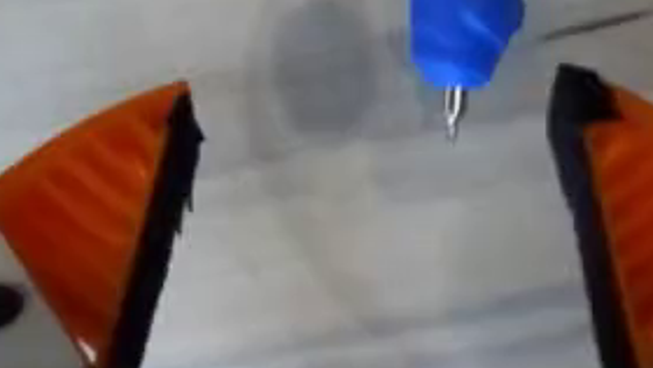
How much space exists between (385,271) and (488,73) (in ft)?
0.369

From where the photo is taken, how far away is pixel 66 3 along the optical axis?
405 millimetres

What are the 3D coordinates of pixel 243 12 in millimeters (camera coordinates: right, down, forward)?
(-39, -82, 402)

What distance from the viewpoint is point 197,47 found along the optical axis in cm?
40.5

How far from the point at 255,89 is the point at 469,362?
168 millimetres

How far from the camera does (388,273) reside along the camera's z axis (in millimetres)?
419

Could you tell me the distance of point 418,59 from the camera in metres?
0.367

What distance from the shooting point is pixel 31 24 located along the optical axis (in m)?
0.407

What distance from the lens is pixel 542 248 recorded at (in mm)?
414

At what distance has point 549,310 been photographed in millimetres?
419

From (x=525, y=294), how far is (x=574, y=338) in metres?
0.032

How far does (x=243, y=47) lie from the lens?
404 mm

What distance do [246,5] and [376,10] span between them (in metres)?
0.062

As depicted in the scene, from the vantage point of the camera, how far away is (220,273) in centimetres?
42.2

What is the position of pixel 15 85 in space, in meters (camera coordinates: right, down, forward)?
(-0.149, -0.048, 0.412)

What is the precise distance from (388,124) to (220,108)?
0.081m

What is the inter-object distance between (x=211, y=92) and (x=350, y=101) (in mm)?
67

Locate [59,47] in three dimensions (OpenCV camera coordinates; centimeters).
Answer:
(-12.8, -6.6, 40.8)
